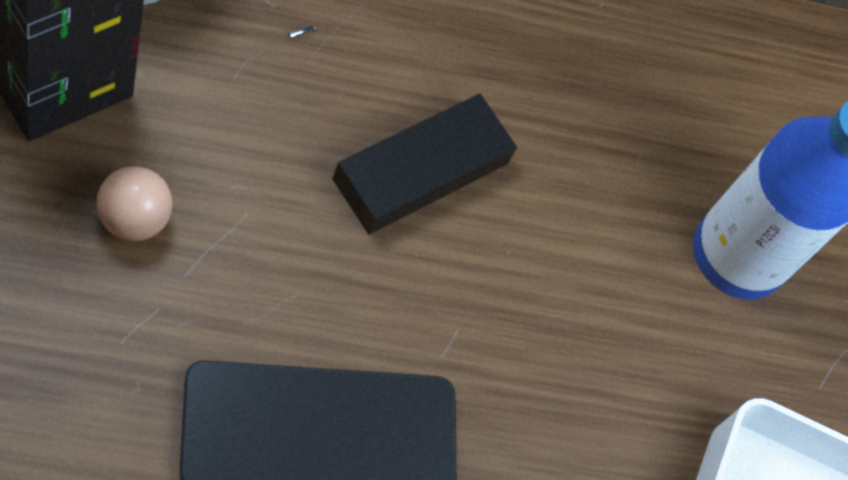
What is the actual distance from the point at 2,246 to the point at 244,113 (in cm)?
16.8

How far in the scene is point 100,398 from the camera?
36.63 inches

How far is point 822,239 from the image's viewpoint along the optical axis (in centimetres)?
96.4

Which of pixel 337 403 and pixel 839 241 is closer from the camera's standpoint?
pixel 337 403

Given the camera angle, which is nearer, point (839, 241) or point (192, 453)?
point (192, 453)

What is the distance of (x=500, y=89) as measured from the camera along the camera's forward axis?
106.7 cm

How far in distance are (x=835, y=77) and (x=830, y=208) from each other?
224 mm

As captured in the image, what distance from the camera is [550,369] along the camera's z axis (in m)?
0.995

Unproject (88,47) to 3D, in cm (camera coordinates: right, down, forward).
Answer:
(-18.5, -10.6, 92.3)

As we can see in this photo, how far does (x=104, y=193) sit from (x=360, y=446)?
20.3 cm

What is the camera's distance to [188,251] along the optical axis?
0.977m

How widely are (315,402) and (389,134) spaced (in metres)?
0.186

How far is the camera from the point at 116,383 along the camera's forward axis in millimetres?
936

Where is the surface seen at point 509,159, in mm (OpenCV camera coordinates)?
(53, -50, 1038)

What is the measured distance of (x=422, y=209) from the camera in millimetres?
1020

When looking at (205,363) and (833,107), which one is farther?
(833,107)

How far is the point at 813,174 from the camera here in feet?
3.018
